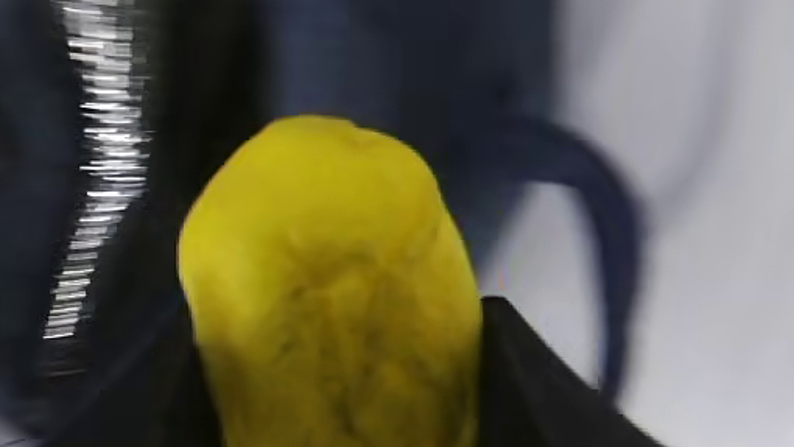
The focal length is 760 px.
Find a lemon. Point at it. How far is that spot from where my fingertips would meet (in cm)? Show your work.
Where the fingertips would meet: at (344, 347), depth ≈ 12.1 cm
Lemon: at (329, 284), depth ≈ 10.3 cm
Ahead = object depth - fingertip depth = 10.3 - 12.1 = -1.8 cm
Right of the fingertips ≈ -0.2 cm
Down from the fingertips ≈ -1.2 cm
Total distance = √(ahead² + right² + down²) = √((-1.8)² + (-0.2)² + (-1.2)²) = 2.2 cm
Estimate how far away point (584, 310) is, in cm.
30.4
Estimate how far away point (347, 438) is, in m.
0.103
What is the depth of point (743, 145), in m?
0.267
